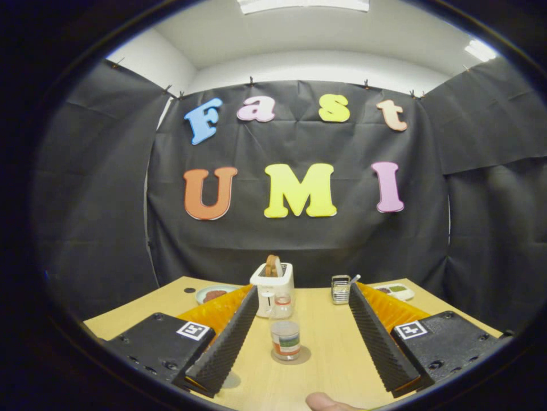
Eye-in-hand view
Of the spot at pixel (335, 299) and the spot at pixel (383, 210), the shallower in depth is the spot at pixel (335, 299).
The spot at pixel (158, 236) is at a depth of 929 millimeters.
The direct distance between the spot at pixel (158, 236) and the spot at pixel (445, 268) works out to 1747 millimeters.
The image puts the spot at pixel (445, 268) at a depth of 713 millimeters.
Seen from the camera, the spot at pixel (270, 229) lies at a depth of 861 millimeters.
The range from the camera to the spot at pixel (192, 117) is 1020 millimeters.
